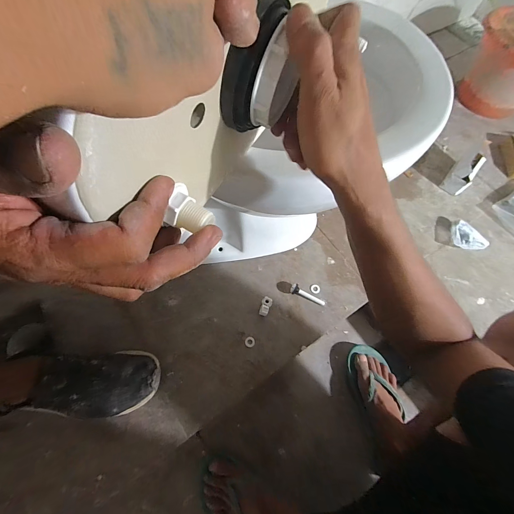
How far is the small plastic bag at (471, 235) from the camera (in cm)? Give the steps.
Edges: (452, 221), (485, 249)
True size ≈ 10.7 cm
Apparent size = √((485 − 452)² + (249 − 221)²) = 43 px
Focal length ≈ 270 px
Depth = focal length × true size / apparent size = 270 × 10.7 / 43 = 67.2 cm
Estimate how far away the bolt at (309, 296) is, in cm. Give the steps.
Edges: (290, 288), (325, 302)
True size ≈ 8.6 cm
Apparent size = √((325 − 290)² + (302 − 288)²) = 38 px
Depth = focal length × true size / apparent size = 270 × 8.6 / 38 = 61.1 cm
